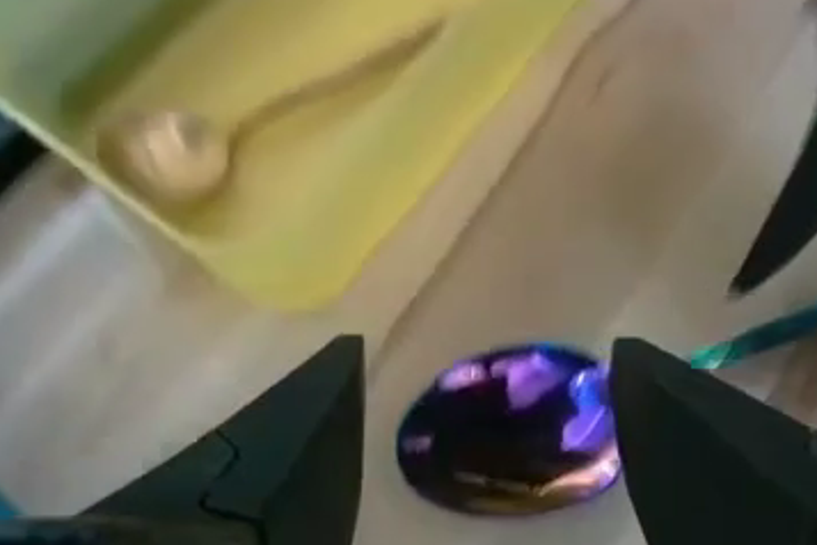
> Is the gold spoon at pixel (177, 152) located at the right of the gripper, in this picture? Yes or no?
No
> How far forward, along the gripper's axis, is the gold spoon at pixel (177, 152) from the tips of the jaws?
Approximately 0.123 m
